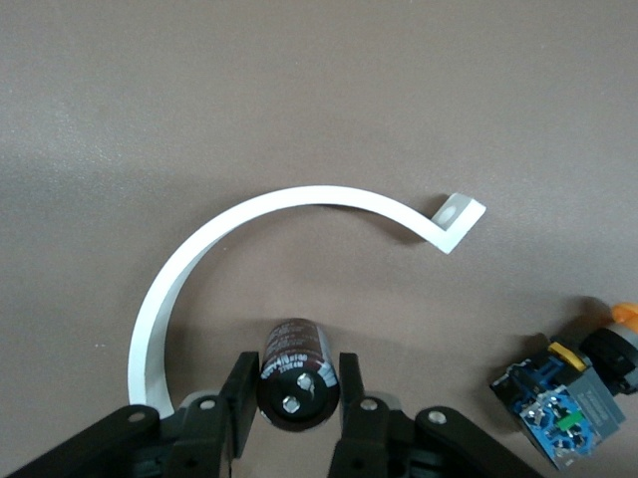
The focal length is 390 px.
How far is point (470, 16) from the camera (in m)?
0.173
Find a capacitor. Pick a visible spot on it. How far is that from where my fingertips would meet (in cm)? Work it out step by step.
Where the fingertips would meet: at (297, 389), depth ≈ 16.4 cm
Capacitor: at (295, 369), depth ≈ 13.7 cm
Forward = object depth − fingertip depth = 13.7 − 16.4 = -2.7 cm
Right of the fingertips ≈ 0.1 cm
Down from the fingertips ≈ -1.7 cm
Total distance = √(forward² + right² + down²) = √((-2.7)² + 0.1² + (-1.7)²) = 3.2 cm
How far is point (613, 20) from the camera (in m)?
0.178
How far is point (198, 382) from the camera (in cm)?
17.9
